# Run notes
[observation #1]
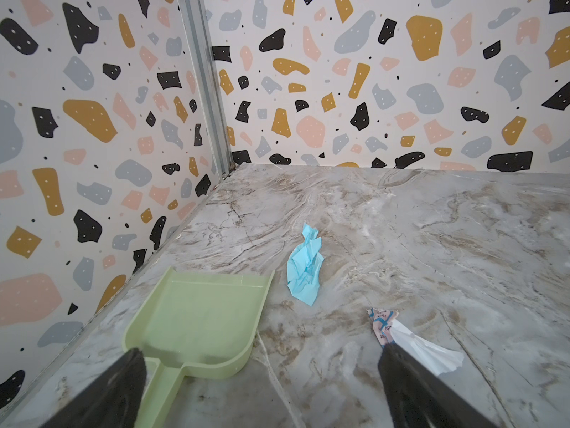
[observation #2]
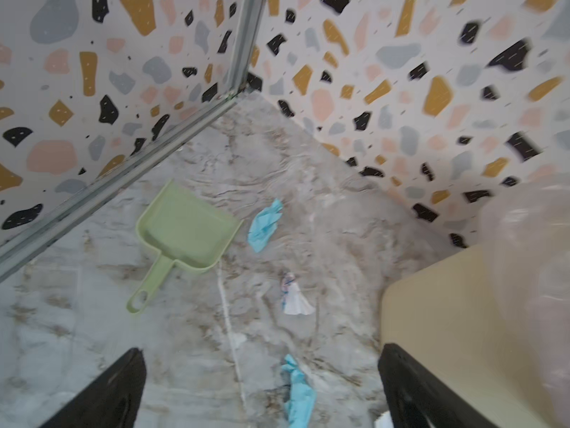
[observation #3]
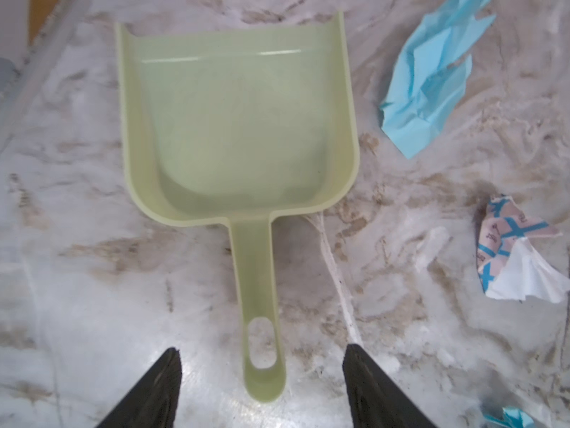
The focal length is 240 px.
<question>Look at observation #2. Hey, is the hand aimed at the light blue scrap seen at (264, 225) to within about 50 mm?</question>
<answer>No</answer>
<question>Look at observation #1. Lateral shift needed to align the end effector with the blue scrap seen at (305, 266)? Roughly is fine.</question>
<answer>The left-right offset of the blue scrap seen at (305, 266) with respect to the end effector is 50 mm to the right.</answer>
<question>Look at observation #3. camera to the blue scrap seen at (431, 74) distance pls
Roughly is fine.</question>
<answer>Looking through the camera, the blue scrap seen at (431, 74) is about 138 mm away.</answer>
